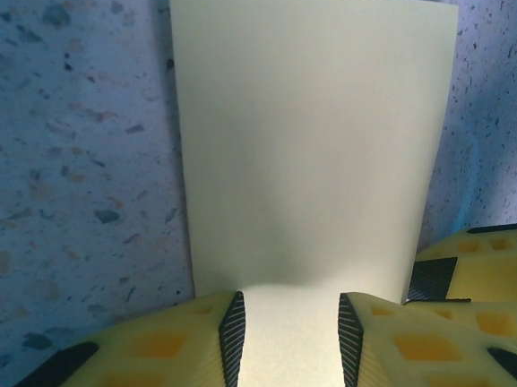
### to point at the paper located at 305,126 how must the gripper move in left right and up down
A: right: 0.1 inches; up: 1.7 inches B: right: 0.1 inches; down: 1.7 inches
A

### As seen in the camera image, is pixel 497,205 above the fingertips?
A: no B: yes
B

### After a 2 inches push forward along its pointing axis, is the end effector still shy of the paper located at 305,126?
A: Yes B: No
B

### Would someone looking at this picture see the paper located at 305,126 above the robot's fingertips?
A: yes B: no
A

